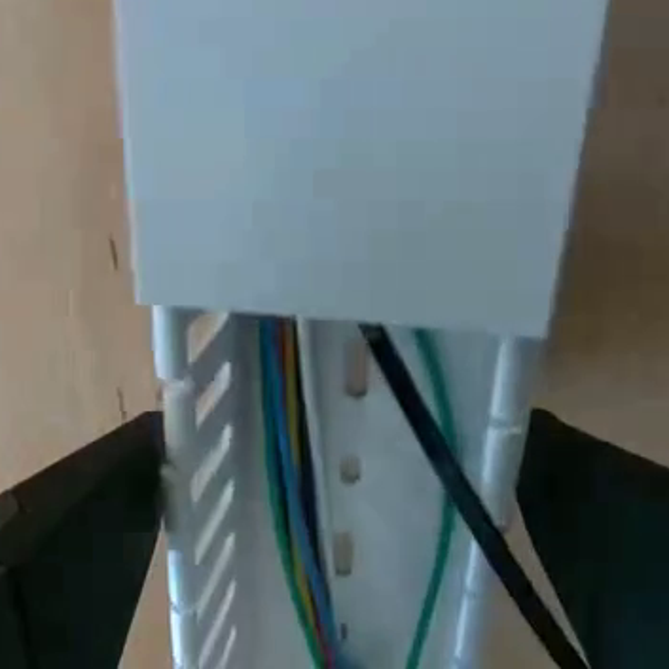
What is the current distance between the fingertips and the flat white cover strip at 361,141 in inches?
roughly 2.3 inches
